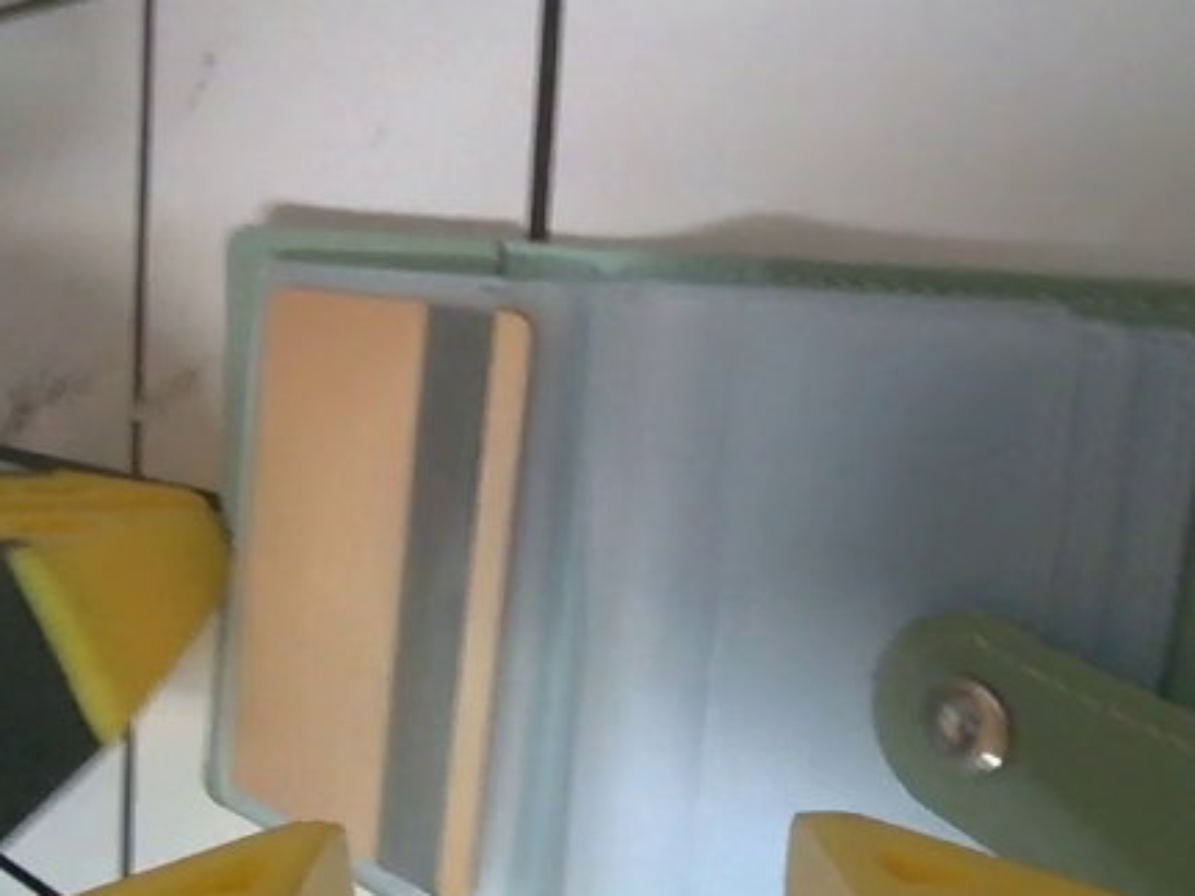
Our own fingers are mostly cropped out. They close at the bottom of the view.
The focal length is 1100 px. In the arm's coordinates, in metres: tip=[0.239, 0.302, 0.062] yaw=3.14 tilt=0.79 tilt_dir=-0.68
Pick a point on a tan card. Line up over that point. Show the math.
Tan card: pixel (347, 568)
Spot straight below the gripper: (795, 763)
Error right in the picture ≈ -0.073 m
Error up in the picture ≈ 0.021 m
Picture right, in the arm's axes = (cos(yaw), sin(yaw)) = (cos(3.14), sin(3.14)) = (-1.000, 0.002)
Picture up, in the arm's axes = (-sin(yaw), cos(yaw)) = (-0.002, -1.000)
Move = error right × picture right + error up × picture up = -0.073 × (-1.000, 0.002) + 0.021 × (-0.002, -1.000) = (0.073, -0.021) m
Target = tip + move = (0.239, 0.302) + (0.073, -0.021) = (0.312, 0.281) m
Distance to move = √(0.073² + (-0.021)²) = 0.076 m
Lined up already (within 0.02 m)? 0.076 ≥ 0.02, so no
